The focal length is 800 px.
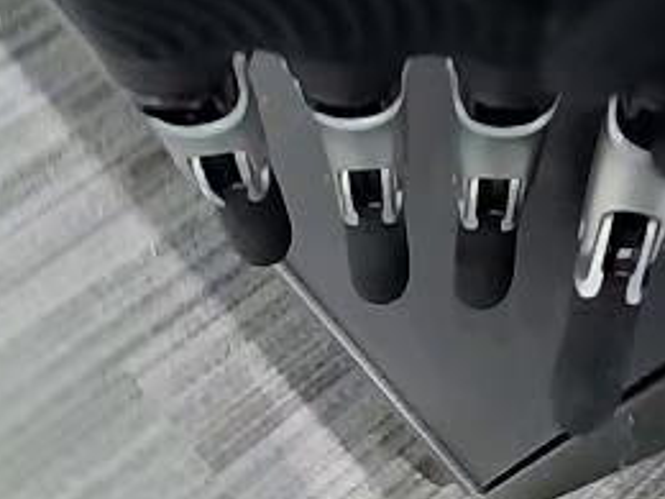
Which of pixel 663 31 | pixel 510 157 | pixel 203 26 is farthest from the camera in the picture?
pixel 510 157

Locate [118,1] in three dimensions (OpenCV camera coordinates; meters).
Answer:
(-0.018, -0.021, 0.079)

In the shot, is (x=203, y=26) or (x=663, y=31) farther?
(x=203, y=26)

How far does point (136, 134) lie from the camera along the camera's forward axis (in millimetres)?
699

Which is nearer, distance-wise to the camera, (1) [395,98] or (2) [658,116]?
(2) [658,116]

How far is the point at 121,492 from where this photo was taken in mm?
590

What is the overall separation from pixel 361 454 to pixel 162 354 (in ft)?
0.554

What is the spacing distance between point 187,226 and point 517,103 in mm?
569

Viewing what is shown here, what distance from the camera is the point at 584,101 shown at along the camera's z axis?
0.066 meters

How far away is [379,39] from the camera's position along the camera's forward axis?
2.98 inches

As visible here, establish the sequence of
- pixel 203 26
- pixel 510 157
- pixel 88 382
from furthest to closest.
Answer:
pixel 88 382, pixel 510 157, pixel 203 26

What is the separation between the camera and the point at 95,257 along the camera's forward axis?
657 mm

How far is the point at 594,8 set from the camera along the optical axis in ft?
0.190

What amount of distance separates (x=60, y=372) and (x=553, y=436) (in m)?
0.438

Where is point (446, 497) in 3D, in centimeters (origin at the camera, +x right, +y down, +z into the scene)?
(8.6, 18.9, 58.6)

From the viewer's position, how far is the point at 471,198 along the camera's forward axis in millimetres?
136

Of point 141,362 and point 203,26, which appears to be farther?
point 141,362

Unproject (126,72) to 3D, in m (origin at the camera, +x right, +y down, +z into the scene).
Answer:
(-0.021, -0.018, 0.095)

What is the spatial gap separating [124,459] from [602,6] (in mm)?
593

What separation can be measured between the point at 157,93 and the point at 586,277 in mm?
72

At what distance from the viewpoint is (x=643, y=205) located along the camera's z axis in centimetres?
11.6

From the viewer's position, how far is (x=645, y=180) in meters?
0.111
